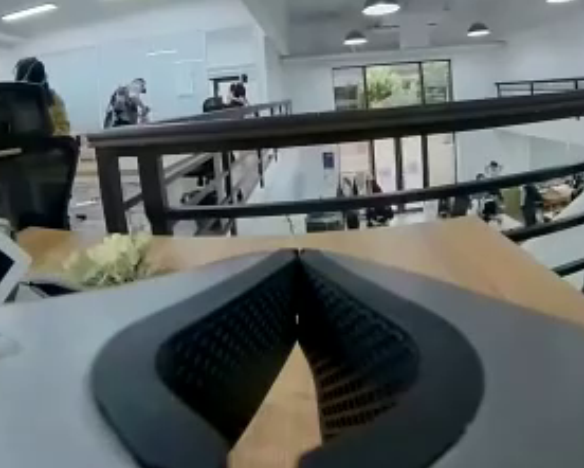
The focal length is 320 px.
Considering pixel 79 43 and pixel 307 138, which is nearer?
pixel 307 138

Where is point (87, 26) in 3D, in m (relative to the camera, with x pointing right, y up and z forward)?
(-3.807, 3.353, 4.345)

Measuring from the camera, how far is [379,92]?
6018 millimetres

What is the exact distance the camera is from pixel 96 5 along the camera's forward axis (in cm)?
416.8

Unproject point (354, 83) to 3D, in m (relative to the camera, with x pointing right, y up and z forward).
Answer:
(1.301, 3.001, 5.959)

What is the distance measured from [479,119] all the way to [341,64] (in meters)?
6.218

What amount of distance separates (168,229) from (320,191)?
22.897 ft

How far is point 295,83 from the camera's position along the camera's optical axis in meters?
6.116

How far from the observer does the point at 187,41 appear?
15.103ft

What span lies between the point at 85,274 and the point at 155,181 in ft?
1.303

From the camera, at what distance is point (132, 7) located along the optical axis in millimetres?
4253

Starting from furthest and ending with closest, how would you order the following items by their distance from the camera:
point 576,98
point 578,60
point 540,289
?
1. point 578,60
2. point 576,98
3. point 540,289

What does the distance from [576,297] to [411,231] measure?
37.1 cm

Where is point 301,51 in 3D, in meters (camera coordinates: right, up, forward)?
(0.185, 3.804, 6.018)

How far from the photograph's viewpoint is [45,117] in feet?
2.789

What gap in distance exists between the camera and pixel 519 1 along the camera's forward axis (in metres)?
4.380

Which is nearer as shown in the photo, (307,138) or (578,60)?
(307,138)

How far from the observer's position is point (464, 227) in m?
0.692

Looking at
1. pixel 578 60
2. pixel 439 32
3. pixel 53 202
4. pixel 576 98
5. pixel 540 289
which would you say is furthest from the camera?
pixel 439 32

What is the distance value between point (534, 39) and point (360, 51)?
3.753m

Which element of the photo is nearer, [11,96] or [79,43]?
[11,96]

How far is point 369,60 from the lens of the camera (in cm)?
582.6

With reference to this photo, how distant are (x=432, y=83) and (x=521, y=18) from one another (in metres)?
2.449
